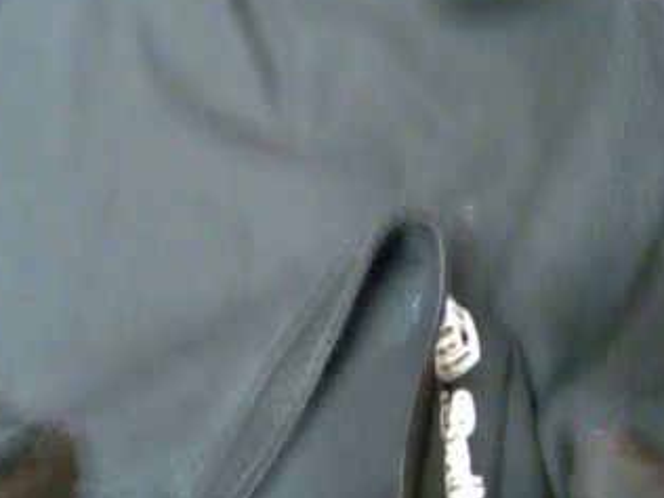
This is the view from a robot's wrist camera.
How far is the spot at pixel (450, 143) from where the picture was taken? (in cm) Roughly 18.5cm.
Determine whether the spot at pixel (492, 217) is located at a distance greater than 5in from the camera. yes
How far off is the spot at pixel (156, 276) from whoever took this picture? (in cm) Close to 21.4cm.
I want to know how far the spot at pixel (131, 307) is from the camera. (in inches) 8.5in from the camera.
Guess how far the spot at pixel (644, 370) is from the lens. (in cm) I'd say 15.8cm.
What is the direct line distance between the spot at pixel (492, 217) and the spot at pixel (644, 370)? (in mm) My estimate is 51mm.
